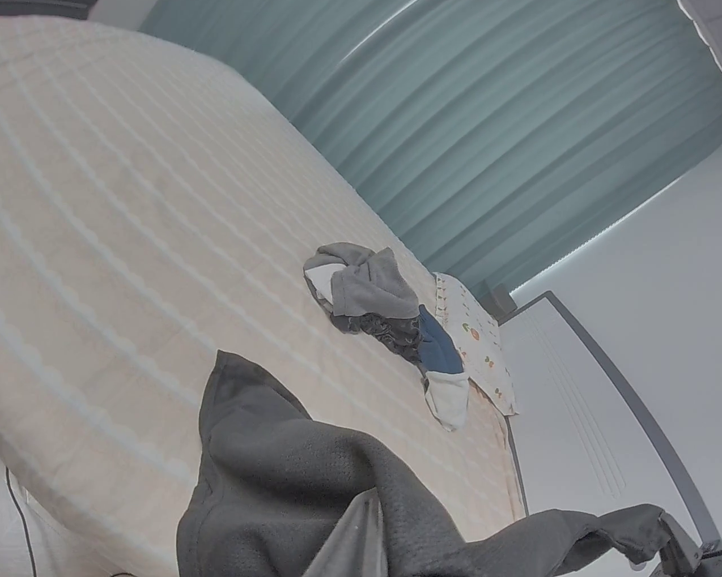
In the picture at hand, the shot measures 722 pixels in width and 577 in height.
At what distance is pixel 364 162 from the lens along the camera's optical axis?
1689mm

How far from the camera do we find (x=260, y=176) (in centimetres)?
73.5

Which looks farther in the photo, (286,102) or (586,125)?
(286,102)

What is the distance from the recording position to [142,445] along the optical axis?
0.680ft

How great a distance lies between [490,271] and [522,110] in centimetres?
97.6

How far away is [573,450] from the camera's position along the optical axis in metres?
0.63

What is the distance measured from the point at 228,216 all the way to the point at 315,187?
0.53 m

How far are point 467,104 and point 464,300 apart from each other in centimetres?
109.3

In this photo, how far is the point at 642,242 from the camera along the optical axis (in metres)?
1.10

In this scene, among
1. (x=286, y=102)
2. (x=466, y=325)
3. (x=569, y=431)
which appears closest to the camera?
(x=569, y=431)

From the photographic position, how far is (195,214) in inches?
18.27

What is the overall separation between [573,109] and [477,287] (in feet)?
4.04

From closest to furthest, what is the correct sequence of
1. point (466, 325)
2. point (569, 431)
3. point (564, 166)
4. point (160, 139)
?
point (160, 139) → point (569, 431) → point (466, 325) → point (564, 166)

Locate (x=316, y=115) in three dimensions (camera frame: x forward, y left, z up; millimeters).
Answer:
(1646, 269, 1023)

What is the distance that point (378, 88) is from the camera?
1524 mm

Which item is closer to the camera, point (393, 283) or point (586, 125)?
point (393, 283)

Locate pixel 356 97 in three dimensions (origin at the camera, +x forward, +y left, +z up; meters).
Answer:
(1.567, 0.040, 1.089)

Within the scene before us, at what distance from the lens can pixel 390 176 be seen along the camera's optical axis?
168.4 centimetres

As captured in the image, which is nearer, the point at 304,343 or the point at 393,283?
the point at 304,343

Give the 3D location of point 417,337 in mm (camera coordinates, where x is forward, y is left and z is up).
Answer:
(646, -126, -108)

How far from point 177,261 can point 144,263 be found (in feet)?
0.16

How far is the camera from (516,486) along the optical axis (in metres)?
0.66

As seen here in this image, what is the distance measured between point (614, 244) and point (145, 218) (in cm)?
190.0
